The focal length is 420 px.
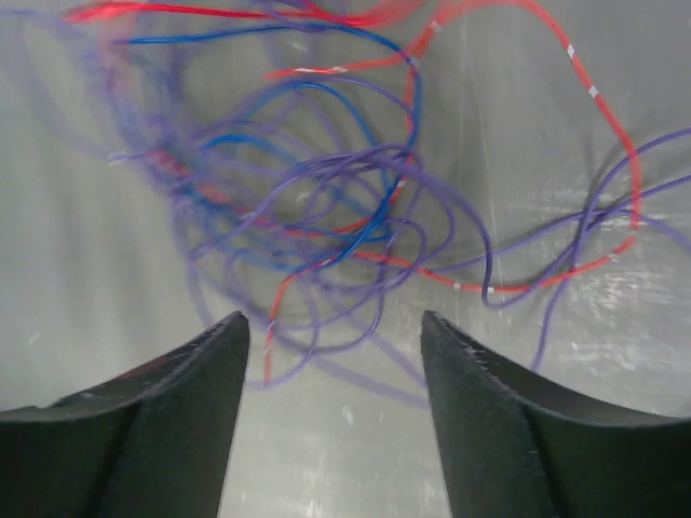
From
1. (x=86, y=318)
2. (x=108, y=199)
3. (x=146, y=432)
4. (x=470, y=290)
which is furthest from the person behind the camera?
(x=86, y=318)

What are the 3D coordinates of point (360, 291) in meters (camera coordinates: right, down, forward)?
(0.007, 0.014, 0.204)

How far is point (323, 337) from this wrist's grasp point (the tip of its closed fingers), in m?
0.07

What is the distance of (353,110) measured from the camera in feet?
0.60

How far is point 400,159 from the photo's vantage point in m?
0.18

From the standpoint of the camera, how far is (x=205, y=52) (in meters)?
0.20

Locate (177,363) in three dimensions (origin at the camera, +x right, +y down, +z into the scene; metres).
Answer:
(-0.038, 0.023, 0.096)

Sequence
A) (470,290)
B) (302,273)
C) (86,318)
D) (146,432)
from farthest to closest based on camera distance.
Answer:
(86,318)
(302,273)
(470,290)
(146,432)

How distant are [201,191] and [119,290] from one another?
9.1cm

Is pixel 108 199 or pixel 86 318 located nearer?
pixel 108 199

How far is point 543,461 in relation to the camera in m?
0.06

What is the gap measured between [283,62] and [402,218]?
8.7 cm

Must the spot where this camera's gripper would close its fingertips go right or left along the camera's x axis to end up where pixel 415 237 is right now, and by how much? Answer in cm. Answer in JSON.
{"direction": "right", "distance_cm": 3.5}

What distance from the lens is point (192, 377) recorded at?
0.09 m

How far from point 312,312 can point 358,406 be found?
0.06 meters

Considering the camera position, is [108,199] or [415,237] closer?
[415,237]

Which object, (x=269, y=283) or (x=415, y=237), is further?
(x=269, y=283)

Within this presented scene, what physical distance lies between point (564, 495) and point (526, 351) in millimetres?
135

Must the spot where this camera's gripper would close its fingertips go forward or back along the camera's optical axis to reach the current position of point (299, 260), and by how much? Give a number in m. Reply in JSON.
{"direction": "forward", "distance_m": 0.061}

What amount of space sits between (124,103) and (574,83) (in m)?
0.21

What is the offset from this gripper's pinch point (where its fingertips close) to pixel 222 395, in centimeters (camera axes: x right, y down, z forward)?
(-3.0, 1.6, -3.4)

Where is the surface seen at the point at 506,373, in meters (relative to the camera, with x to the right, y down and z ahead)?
(0.035, 0.024, 0.091)

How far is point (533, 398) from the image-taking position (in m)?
0.08

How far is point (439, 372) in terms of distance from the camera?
0.12 meters

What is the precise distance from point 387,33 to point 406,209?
72 millimetres

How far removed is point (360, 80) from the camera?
17.8 centimetres

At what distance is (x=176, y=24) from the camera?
0.645ft
